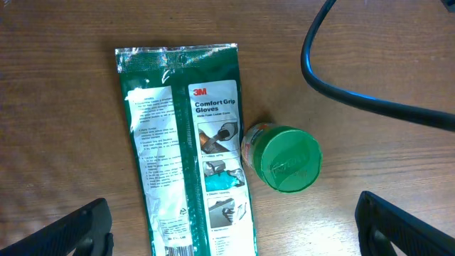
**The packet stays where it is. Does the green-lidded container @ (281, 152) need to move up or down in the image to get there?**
up

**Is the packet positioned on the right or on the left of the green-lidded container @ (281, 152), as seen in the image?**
left

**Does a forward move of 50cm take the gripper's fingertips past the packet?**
yes

